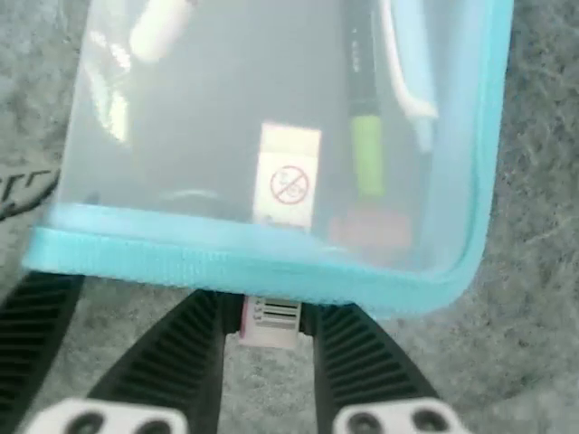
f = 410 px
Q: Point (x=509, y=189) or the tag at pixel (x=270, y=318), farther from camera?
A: point (x=509, y=189)
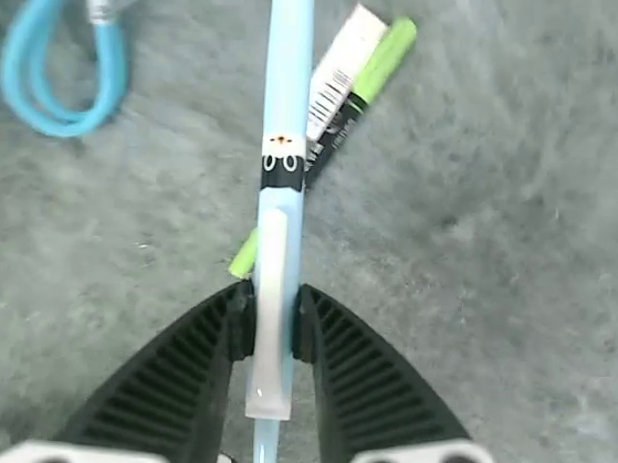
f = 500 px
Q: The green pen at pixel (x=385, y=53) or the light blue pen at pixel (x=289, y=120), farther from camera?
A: the green pen
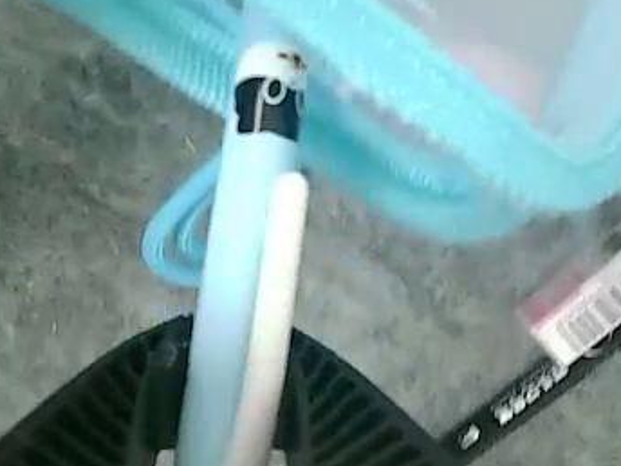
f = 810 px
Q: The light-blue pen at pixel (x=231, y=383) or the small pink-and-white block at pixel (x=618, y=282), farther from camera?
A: the small pink-and-white block
